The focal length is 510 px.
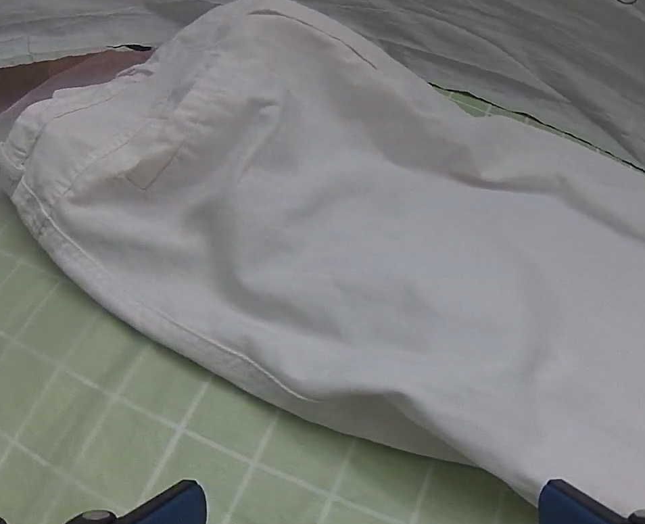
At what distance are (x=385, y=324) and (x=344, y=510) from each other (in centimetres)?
9.1

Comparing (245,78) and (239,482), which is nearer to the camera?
(239,482)

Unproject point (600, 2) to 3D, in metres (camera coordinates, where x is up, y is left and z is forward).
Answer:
(0.262, -0.247, 0.382)

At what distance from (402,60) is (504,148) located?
6.40 inches

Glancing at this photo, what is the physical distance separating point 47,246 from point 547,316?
11.38 inches

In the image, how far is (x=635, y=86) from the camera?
420mm

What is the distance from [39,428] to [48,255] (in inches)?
4.55

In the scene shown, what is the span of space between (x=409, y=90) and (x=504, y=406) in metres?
0.236

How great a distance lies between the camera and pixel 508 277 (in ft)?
0.931

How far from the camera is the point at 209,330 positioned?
24.5cm

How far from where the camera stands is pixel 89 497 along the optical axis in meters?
0.188

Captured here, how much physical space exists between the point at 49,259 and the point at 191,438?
0.153 m

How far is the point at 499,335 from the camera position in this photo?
25.0 centimetres

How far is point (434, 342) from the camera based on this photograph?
0.237m

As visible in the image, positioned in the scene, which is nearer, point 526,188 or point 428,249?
point 428,249

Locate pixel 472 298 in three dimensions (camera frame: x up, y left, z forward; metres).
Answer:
(-0.019, -0.081, 0.266)

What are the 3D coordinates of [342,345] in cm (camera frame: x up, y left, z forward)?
(-3.9, -0.9, 23.2)

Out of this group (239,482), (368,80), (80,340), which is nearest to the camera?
(239,482)

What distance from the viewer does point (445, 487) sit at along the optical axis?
0.201 m

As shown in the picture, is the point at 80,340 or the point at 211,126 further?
the point at 211,126

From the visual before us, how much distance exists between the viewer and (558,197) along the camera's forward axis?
0.350 metres

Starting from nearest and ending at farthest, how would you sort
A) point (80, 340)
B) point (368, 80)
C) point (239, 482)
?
point (239, 482)
point (80, 340)
point (368, 80)

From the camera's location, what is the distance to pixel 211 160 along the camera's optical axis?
0.923ft
